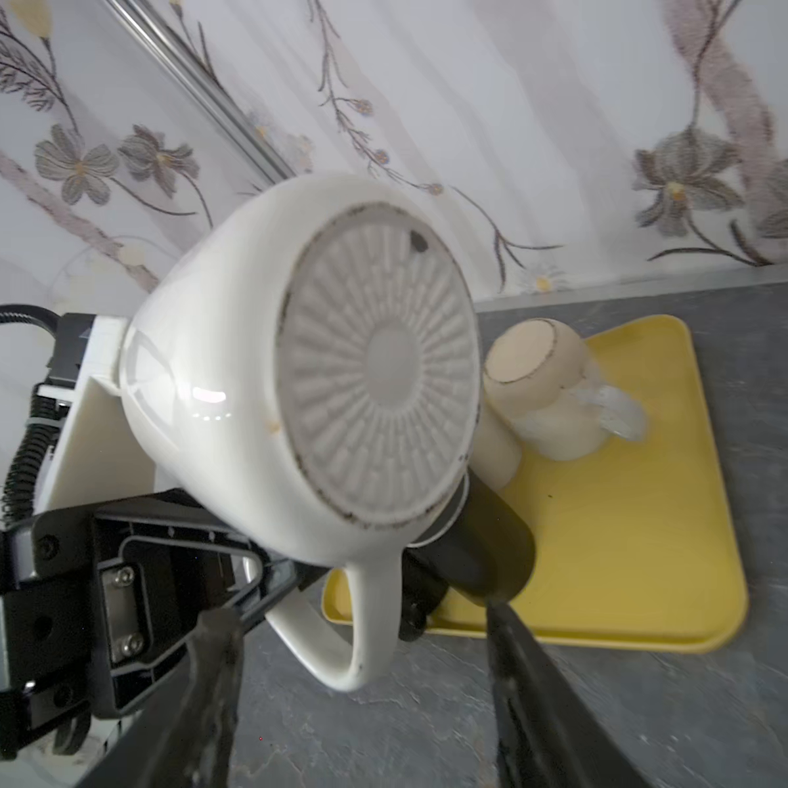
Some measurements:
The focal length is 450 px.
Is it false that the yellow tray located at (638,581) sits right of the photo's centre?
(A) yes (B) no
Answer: B
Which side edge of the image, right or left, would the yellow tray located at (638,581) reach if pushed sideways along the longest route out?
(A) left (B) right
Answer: A
